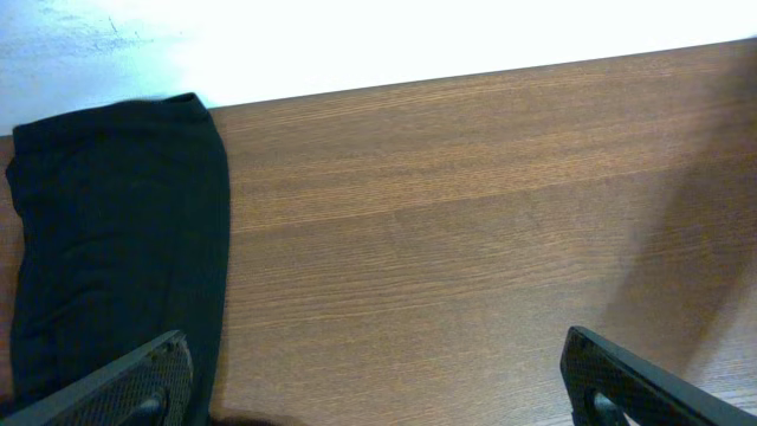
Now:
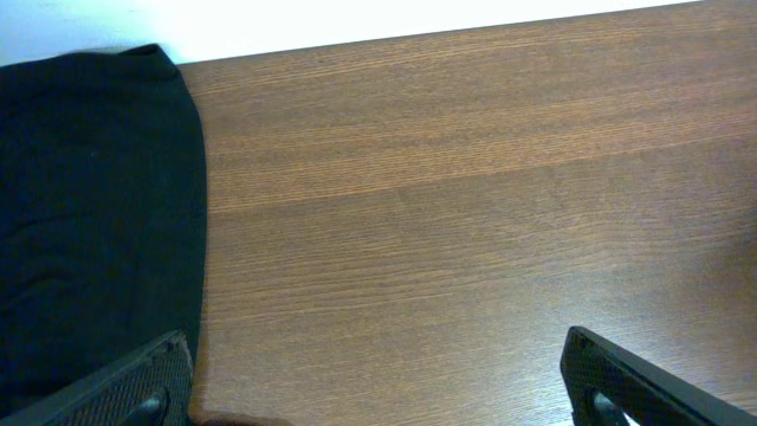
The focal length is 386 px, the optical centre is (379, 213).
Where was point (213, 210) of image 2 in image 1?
[234, 230]
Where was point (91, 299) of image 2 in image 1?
[128, 307]
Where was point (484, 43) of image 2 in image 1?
[466, 88]
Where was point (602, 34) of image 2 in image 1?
[568, 80]
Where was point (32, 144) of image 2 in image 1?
[86, 176]
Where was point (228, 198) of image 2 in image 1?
[248, 220]
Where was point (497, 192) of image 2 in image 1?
[480, 214]
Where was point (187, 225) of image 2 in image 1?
[212, 243]
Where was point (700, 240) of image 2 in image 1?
[663, 255]
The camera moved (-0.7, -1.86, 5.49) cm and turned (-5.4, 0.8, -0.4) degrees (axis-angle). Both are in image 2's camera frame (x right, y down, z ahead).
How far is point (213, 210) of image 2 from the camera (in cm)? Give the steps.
Match in image 1: (234, 230)
Lens distortion: small
Without the rotation = (234, 230) rotated by (5.4, -0.8, 0.4) degrees = (228, 193)
Shift in y = 193 - 210 = -17 px
Pixels from centre = 193 - 213 = -20 px
Depth = (focal length × move down - pixels from centre × move ahead) / shift = (386 × (-1.86) - (-20) × 5.49) / (-17) = (-717.96 - (-109.8)) / (-17) = -608.16 / (-17) = 35.8 cm
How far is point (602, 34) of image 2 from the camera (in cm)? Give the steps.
Match in image 1: (568, 80)
Lens distortion: small
Without the rotation = (568, 80) rotated by (5.4, -0.8, 0.4) degrees = (569, 40)
Shift in x = 569 - 602 = -33 px
Pixels from centre = 569 - 379 = 190 px
Depth = (focal length × move right - pixels from centre × move ahead) / shift = (386 × (-0.7) - 190 × 5.49) / (-33) = (-270.2 - 1043.1) / (-33) = -1313.3 / (-33) = 39.8 cm
